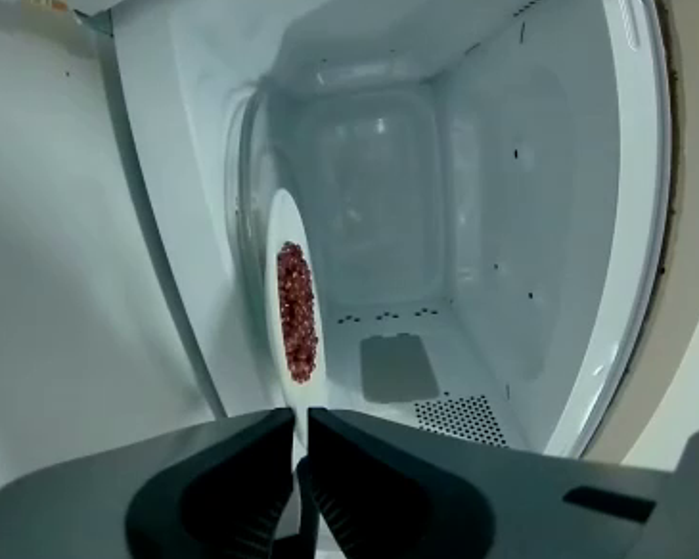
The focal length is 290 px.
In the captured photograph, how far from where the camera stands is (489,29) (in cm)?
14.8

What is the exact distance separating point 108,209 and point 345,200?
10.71 inches

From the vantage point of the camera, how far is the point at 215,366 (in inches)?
5.47

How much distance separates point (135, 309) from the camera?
10.5cm

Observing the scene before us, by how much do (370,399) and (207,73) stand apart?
272mm

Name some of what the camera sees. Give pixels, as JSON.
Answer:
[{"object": "food", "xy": [293, 314]}, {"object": "plate", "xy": [282, 224]}]

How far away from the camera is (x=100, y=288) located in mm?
87

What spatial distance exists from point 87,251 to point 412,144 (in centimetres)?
32.8

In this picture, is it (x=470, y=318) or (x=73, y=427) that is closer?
(x=73, y=427)

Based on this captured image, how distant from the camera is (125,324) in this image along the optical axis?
98 mm

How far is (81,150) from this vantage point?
3.08 inches

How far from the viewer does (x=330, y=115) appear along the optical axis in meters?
0.299

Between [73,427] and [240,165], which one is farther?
[240,165]

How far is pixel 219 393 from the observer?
145 mm

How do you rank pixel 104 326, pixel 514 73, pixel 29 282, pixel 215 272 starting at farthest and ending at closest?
pixel 514 73 → pixel 215 272 → pixel 104 326 → pixel 29 282

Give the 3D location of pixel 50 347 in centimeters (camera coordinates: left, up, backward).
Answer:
(9.4, -2.4, -6.2)

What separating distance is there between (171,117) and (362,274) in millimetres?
305

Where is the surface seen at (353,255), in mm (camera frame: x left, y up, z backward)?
(-5, 30, -366)
